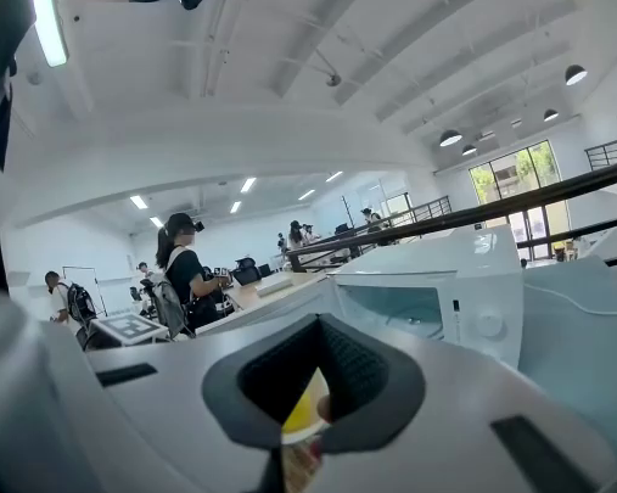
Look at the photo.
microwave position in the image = (442, 296)
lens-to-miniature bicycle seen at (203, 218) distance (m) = not visible
